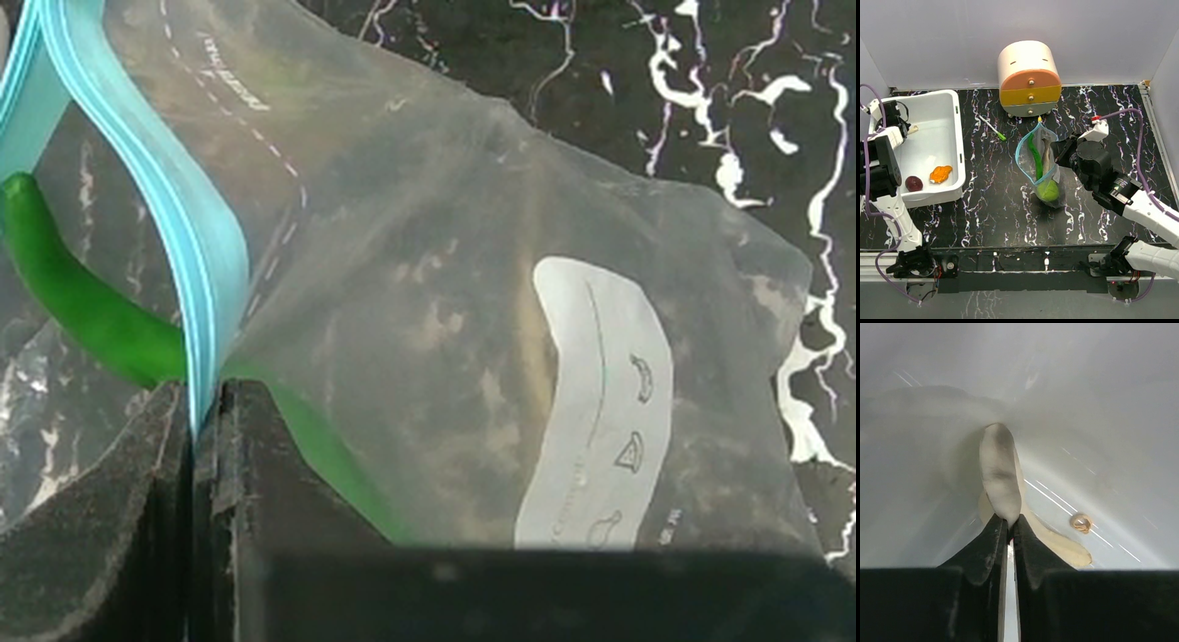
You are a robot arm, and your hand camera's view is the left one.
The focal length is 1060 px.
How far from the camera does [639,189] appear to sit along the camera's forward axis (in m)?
0.391

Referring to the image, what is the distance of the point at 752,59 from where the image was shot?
0.391 meters

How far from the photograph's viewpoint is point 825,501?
0.341 metres

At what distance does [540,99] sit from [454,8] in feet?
0.208

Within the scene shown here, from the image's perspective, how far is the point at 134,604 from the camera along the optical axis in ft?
0.264

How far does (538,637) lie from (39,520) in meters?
0.070

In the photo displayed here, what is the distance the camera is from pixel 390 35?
461mm

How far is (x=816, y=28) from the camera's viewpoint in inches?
15.16

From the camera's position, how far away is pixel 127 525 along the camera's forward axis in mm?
91

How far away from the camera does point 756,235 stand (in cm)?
37.1

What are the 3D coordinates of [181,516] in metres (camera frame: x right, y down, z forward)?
(-0.029, 0.023, 0.123)

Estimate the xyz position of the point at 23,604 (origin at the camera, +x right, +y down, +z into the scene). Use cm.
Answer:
(-2.9, 2.0, 7.2)

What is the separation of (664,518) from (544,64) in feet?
0.761

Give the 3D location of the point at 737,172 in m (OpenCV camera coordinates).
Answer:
(0.104, -0.051, 0.381)

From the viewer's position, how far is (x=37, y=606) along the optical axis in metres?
0.072
